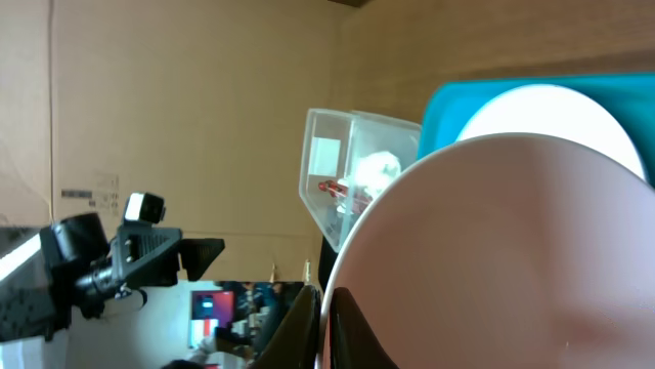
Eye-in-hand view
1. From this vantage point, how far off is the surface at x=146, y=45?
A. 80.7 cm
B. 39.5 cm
A. 80.7 cm
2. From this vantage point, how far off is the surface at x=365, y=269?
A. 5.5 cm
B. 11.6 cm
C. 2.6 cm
B. 11.6 cm
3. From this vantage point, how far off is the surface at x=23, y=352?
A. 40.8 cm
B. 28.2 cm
A. 40.8 cm
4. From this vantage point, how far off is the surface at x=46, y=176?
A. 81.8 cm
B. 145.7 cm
A. 81.8 cm
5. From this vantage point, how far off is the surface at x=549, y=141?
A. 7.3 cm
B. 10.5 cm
B. 10.5 cm
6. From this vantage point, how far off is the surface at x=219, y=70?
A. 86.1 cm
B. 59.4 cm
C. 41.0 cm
A. 86.1 cm
